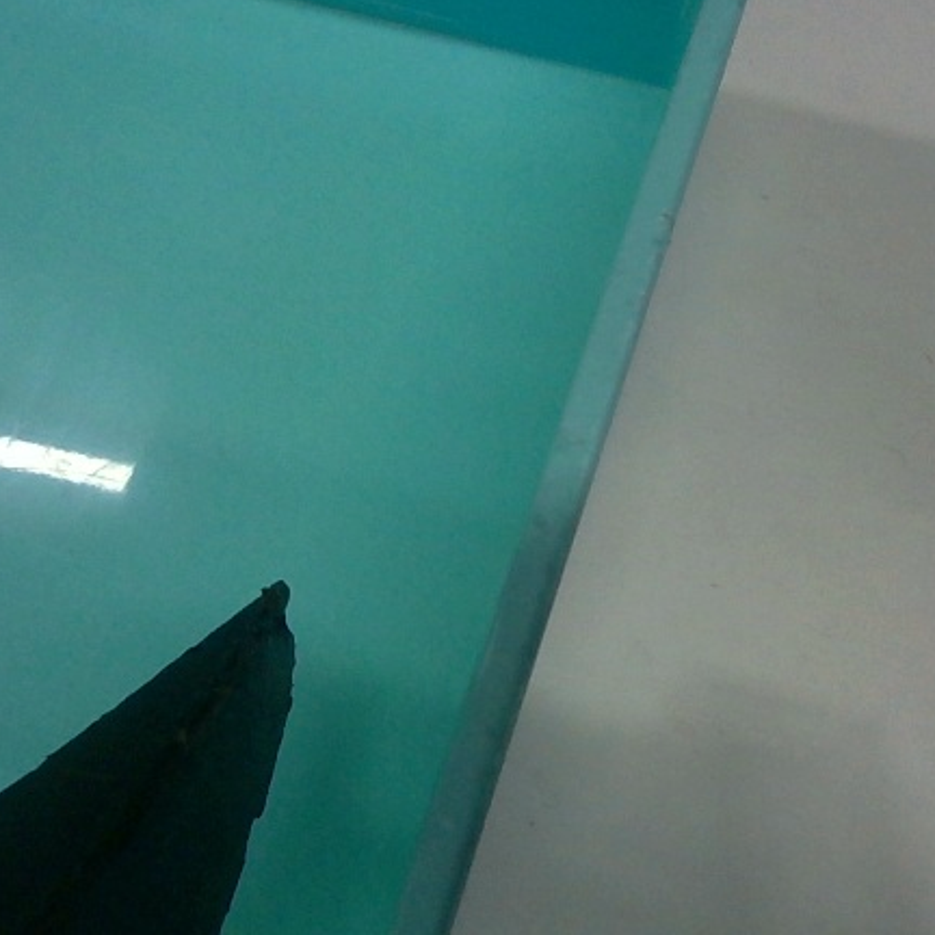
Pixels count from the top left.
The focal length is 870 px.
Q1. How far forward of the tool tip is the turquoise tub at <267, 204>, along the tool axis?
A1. Roughly 10.5 centimeters

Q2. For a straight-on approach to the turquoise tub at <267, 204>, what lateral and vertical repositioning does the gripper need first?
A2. Left 7.5 centimeters, up 2.1 centimeters

